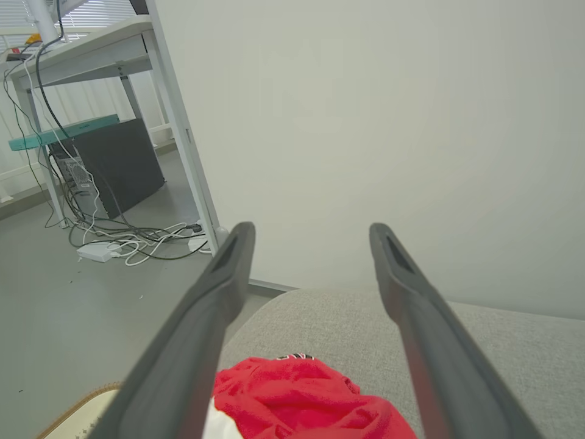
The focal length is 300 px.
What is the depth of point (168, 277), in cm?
100.6
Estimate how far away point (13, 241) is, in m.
1.516
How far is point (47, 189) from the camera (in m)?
2.022
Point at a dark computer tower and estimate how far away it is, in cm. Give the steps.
Position in the image: (114, 151)
Endpoints: (95, 129), (122, 212)
Apparent span = √((122 − 95)² + (212 − 129)²) = 87 px
Physical span ≈ 43.8 cm
Distance = focal length × physical span / apparent span = 300 × 43.8 / 87 = 151.0 cm
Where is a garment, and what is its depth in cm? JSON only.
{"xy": [287, 398], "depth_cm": 19.4}
